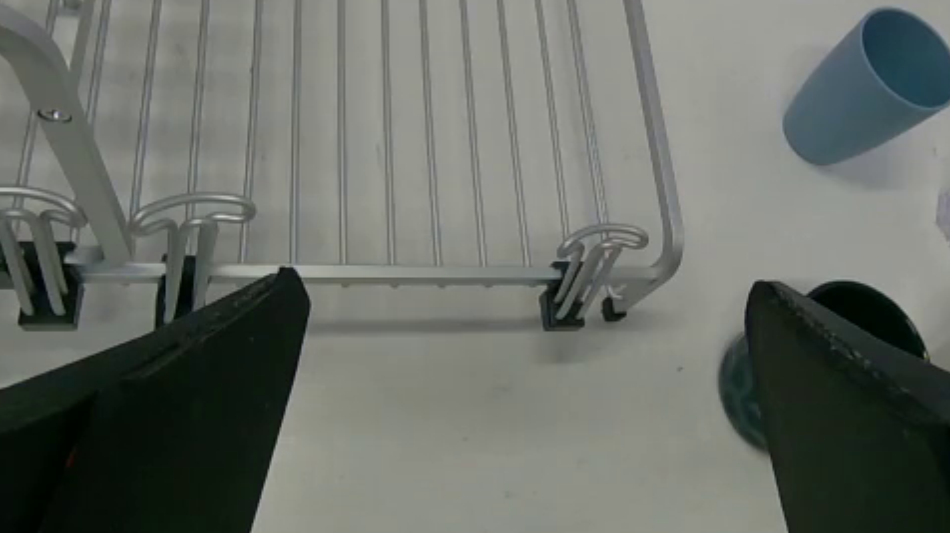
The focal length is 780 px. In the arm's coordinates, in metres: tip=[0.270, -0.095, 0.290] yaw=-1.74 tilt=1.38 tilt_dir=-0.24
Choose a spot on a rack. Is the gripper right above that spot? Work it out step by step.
Rack: at (324, 36)
Spot straight below the gripper: (349, 483)
Gap right in the picture ≈ -0.050 m
Gap up in the picture ≈ 0.257 m
Picture right, in the arm's axes = (cos(yaw), sin(yaw)) = (cos(-1.74), sin(-1.74)) = (-0.168, -0.986)
Picture up, in the arm's axes = (-sin(yaw), cos(yaw)) = (0.986, -0.168)
Move = gap right · picture right + gap up · picture up = -0.050 · (-0.168, -0.986) + 0.257 · (0.986, -0.168) = (0.262, 0.006) m
New position = tip + move = (0.270, -0.095) + (0.262, 0.006) = (0.532, -0.089) m
Length of the move = √(0.262² + 0.006²) = 0.262 m
Lined up (within 0.02 m)? 0.262 ≥ 0.02, so no
